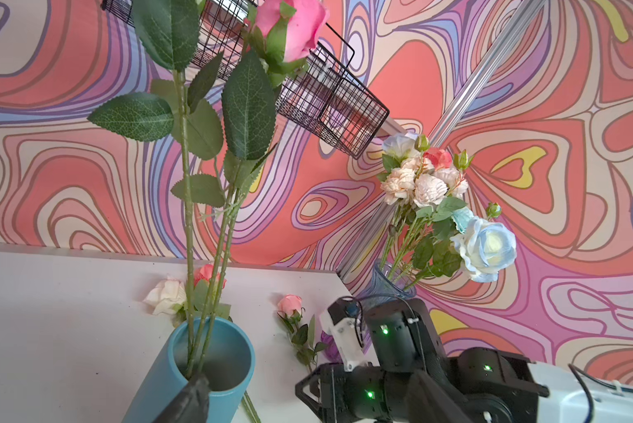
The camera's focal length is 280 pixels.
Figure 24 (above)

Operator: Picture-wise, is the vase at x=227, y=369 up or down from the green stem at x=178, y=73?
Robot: down
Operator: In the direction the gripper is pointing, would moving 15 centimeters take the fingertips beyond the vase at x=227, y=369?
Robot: yes
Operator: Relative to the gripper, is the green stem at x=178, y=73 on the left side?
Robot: yes
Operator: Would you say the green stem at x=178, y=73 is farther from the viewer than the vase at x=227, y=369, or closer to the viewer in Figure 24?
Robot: closer
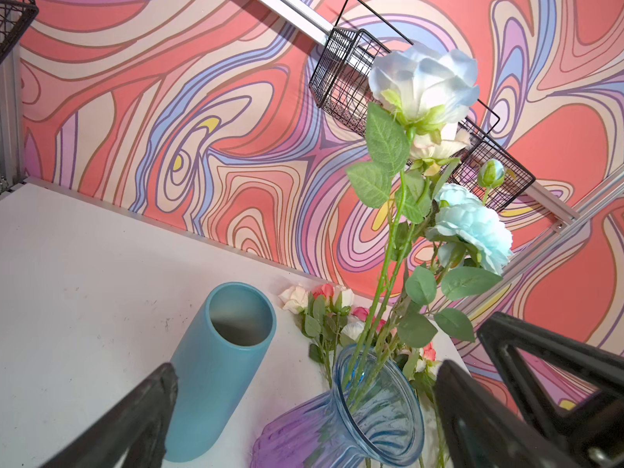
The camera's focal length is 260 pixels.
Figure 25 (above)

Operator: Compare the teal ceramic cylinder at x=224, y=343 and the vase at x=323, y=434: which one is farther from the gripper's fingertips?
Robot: the vase
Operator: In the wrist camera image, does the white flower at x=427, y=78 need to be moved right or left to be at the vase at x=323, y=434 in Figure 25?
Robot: left
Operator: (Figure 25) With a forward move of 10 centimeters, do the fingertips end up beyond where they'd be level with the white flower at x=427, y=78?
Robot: no
